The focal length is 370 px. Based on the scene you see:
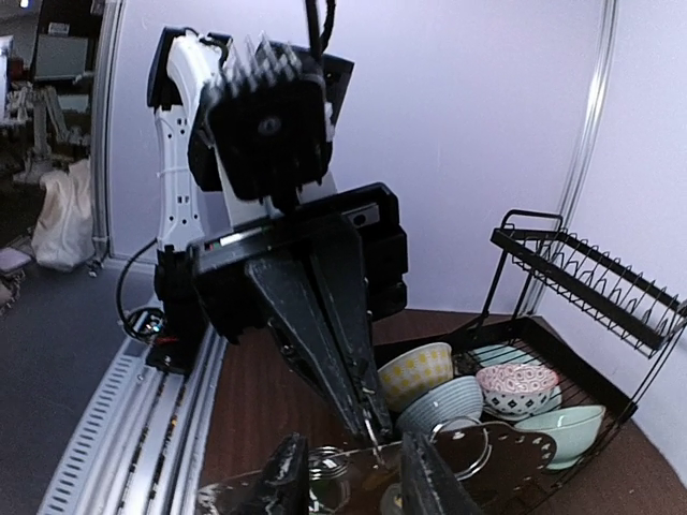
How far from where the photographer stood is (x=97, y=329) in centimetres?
46.7

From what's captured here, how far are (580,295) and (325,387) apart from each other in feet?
1.114

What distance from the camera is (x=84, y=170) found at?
0.628m

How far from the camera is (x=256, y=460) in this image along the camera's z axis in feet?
1.159

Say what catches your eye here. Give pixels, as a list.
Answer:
- keyring [486, 449]
- black wire dish rack [584, 274]

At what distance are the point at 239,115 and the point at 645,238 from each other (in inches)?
29.21

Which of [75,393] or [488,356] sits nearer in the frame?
[75,393]

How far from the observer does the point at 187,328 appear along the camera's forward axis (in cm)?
50.1

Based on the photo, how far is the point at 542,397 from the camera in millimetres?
393

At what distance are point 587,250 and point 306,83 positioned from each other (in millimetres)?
572

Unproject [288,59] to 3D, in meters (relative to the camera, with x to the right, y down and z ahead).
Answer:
(-0.016, -0.053, 0.089)

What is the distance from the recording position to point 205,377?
0.454m

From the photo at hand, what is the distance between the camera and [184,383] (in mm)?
433

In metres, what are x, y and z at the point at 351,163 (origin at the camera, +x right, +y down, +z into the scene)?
(0.007, -0.170, 0.670)

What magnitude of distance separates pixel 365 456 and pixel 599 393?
1.904 ft

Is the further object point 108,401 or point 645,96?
point 645,96

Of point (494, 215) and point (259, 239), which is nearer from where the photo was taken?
point (259, 239)

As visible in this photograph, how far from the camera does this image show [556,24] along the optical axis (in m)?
0.591
